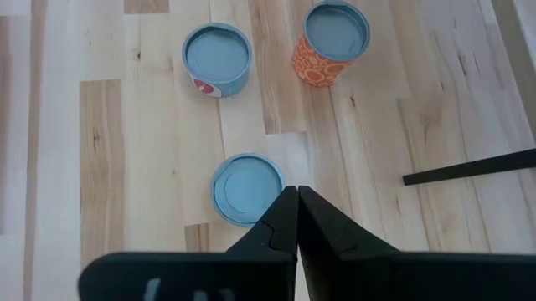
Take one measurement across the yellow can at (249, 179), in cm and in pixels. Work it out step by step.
True span: about 6.4 cm
Edges: (221, 216), (266, 159)
Span in pixels = sqrt((266 - 221)^2 + (216 - 159)^2) = 73 px
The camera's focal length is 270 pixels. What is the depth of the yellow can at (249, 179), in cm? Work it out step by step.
Distance from the camera = focal length * true span / span in pixels = 270 * 6.4 / 73 = 23.7 cm
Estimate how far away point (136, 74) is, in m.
0.277
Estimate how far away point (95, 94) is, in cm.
26.8
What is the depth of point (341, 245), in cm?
6.2
